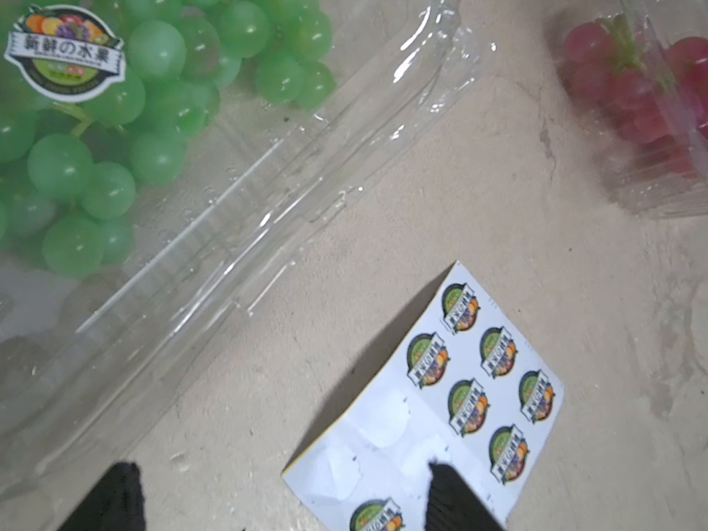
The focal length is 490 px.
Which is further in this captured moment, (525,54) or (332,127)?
(525,54)

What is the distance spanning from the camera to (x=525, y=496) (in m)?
0.23

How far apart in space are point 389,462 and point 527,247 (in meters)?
0.11

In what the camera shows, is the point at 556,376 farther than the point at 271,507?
Yes

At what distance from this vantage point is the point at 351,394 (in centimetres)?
20.8

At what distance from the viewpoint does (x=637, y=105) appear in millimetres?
245

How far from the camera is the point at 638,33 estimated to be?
22.7 cm

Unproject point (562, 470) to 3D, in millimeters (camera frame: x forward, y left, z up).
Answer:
(243, -89, -83)

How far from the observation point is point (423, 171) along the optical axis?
0.23 metres

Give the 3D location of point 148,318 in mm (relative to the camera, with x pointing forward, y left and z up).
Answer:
(178, 78, -18)

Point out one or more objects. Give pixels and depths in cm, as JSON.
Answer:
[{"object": "round label", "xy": [66, 54], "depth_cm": 10.0}, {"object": "green-grape box", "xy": [252, 212], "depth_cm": 19.7}]

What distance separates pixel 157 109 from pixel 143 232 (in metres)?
0.05

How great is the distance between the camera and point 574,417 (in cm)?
24.9

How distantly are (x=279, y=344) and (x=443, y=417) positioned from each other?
0.07 m

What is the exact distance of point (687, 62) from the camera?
0.24 m

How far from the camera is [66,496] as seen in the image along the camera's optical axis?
165mm

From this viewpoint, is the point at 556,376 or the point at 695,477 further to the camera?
the point at 695,477

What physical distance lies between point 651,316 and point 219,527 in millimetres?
225
